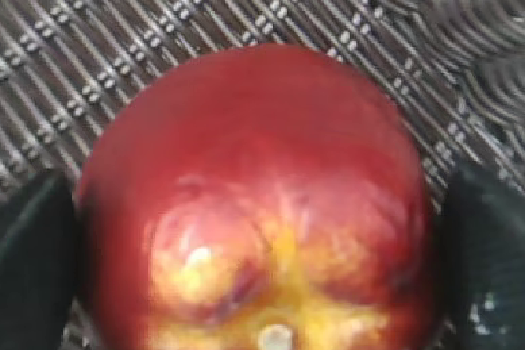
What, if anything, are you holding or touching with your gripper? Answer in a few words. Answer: Possibly a red and yellow fruit; contact unclear
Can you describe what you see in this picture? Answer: A shiny red and yellow fruit, like an apple or nectarine, sits between two dark gripper fingers in front of a grey-brown woven surface.
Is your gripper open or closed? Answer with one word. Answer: Open
